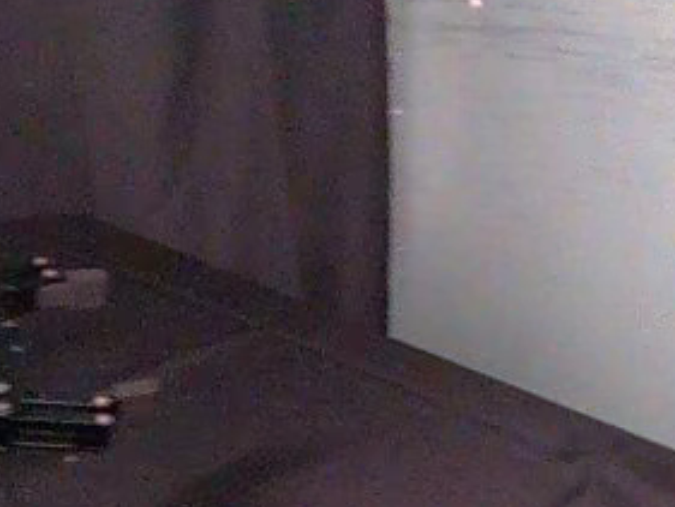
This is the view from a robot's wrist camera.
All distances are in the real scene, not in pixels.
Measure the point at <111, 503> to the point at <532, 75>, straight line. Answer in a sentence.
Taking depth into account, the point at <111, 503> and the point at <532, 75> are 22.7 inches apart.
Checking: how far is the point at <601, 402> from the point at <570, 267>? Answer in a sentence.
Between the point at <601, 402> and the point at <570, 267>, the distance is 5.4 inches.
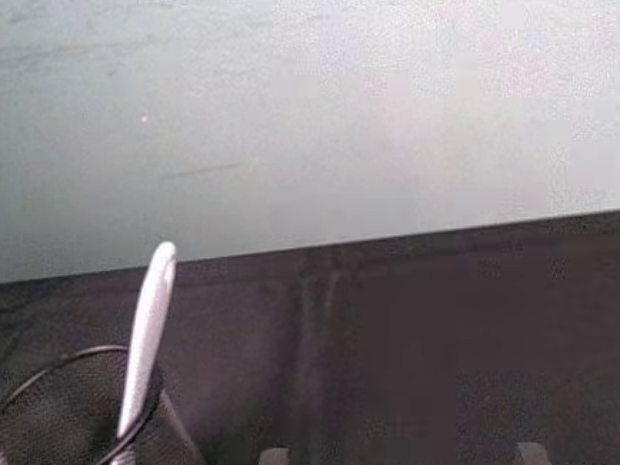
Measure the point at <265, 3> to the point at <440, 412>, straight line. Answer in a sentence.
Taking depth into account, the point at <265, 3> and the point at <440, 412> are 22.0 inches apart.
Checking: how far is the point at <167, 380> from the spoon located at <146, 341>? Answer in a sentence.
Between the point at <167, 380> and the spoon located at <146, 341>, the distance is 8.1 inches.
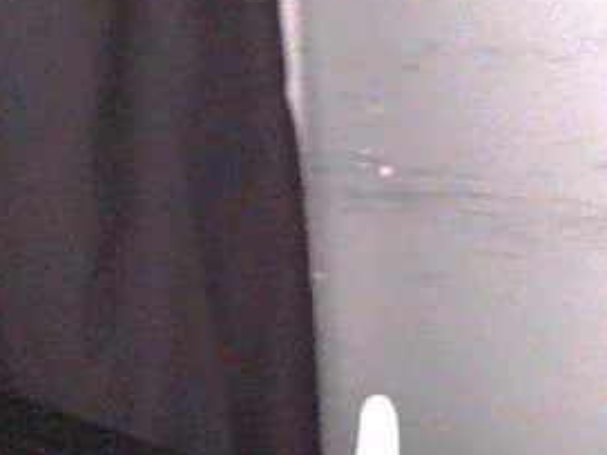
Measure the point at <592, 192> to the point at <150, 453>, straight line. Answer in a sentence.
Taking depth into account, the point at <592, 192> and the point at <150, 453> are 16.7 inches apart.
Checking: how far is the point at <293, 266> from the point at <83, 92>? Answer in a sentence.
Between the point at <293, 266> and the point at <83, 92>, the distance is 10.5 inches.
